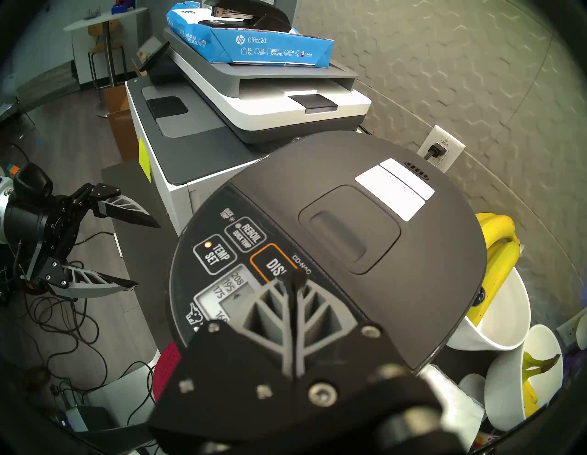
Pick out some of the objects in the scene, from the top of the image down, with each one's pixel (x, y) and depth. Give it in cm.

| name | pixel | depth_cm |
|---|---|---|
| black stapler | [257, 15] | 32.3 |
| blue paper ream | [216, 45] | 26.5 |
| brown cardboard box | [120, 117] | 144.1 |
| white and gray printer | [199, 122] | 37.5 |
| black power plug | [436, 150] | 39.7 |
| yellow sticky note | [144, 159] | 43.4 |
| yellow banana | [494, 228] | 30.8 |
| yellow banana | [501, 262] | 28.8 |

